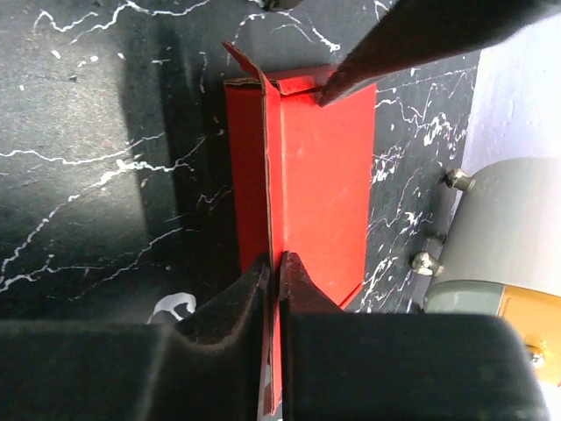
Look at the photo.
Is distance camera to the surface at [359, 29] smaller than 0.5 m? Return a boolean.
true
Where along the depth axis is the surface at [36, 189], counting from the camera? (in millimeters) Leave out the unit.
96
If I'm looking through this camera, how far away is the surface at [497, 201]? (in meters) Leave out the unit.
0.399
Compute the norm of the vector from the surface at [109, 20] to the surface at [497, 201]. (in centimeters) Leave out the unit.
41.0
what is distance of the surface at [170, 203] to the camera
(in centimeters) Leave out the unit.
13.0
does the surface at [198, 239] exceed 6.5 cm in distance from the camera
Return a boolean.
true
